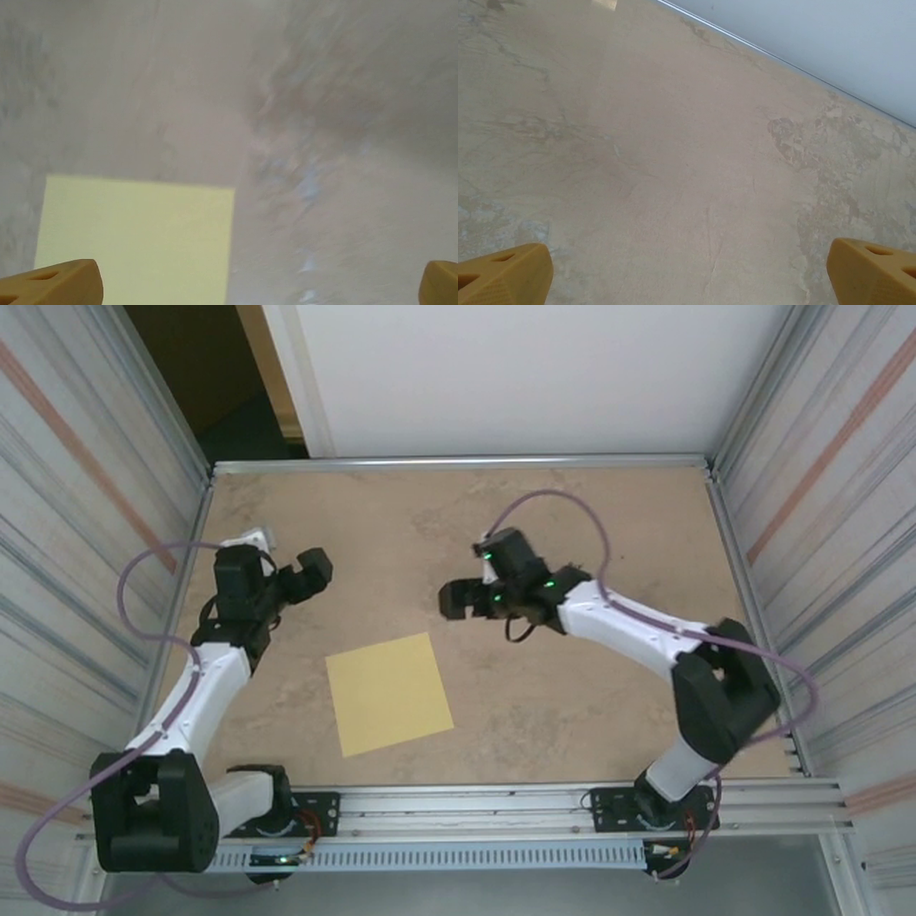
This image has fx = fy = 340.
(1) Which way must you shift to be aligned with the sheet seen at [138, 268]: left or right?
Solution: I'm going with left.
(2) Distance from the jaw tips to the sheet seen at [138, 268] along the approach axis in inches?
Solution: Looks like 4.8 inches.
